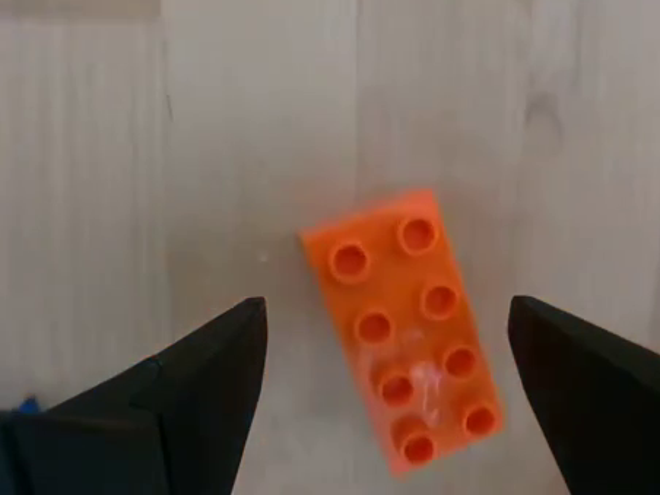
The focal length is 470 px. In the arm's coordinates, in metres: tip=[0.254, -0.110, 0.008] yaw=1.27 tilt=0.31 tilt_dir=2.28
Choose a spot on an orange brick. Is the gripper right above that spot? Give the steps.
Orange brick: at (378, 254)
Spot straight below the gripper: (386, 315)
Gap right in the image ≈ -0.003 m
Gap up in the image ≈ 0.015 m
Image right, in the arm's axes = (cos(yaw), sin(yaw)) = (cos(1.27), sin(1.27)) = (0.296, 0.955)
Image up, in the arm's axes = (-sin(yaw), cos(yaw)) = (-0.955, 0.296)
Move = gap right * image right + gap up * image up = -0.003 * (0.296, 0.955) + 0.015 * (-0.955, 0.296) = (-0.015, 0.002) m
Goal = tip + move = (0.254, -0.110) + (-0.015, 0.002) = (0.239, -0.108) m
Distance to move = sqrt((-0.015)^2 + 0.002^2) = 0.015 m
Lined up (within 0.02 m)? 0.015 < 0.02, so yes
